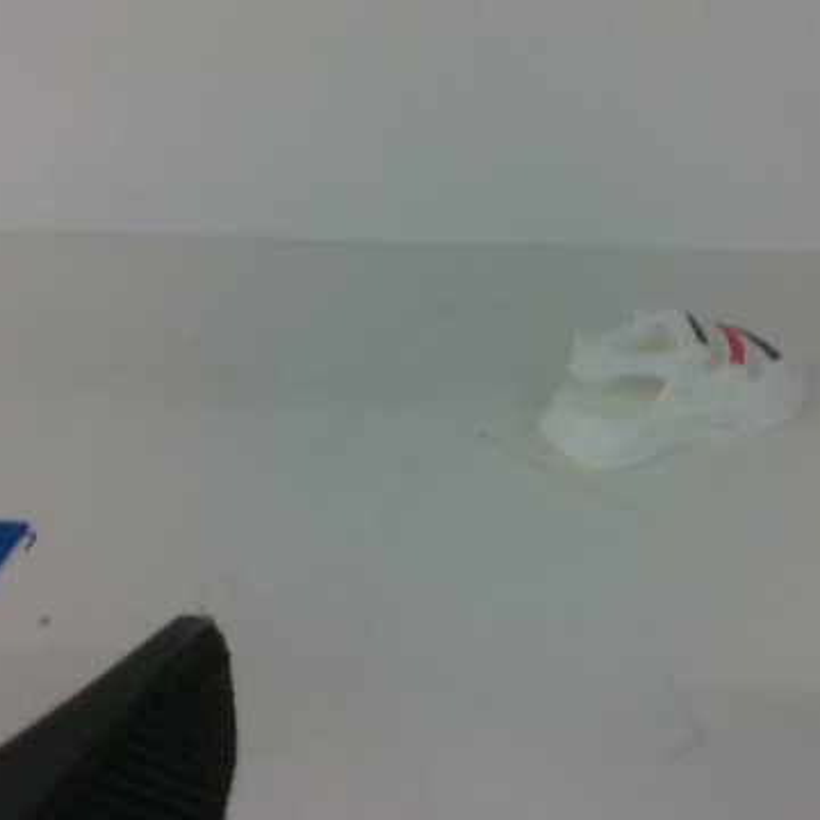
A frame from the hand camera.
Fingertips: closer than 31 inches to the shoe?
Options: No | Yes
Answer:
Yes
